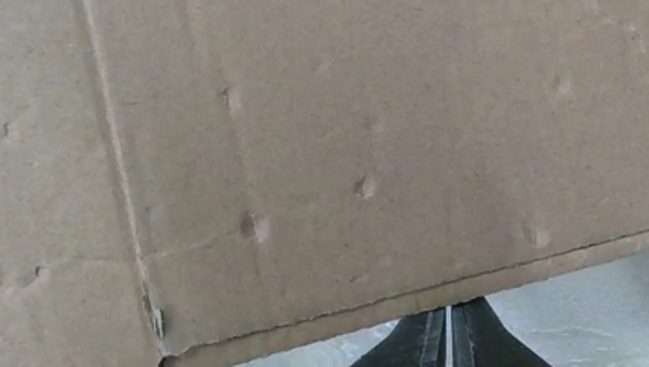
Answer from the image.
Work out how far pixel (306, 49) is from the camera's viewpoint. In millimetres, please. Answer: 117 mm
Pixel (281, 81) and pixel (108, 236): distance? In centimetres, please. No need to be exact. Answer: 4 cm
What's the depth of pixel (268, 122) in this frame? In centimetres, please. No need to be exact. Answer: 12 cm
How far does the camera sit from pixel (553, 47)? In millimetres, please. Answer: 121 mm
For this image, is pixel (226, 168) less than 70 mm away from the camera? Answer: no
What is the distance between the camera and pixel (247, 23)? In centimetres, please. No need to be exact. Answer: 12 cm
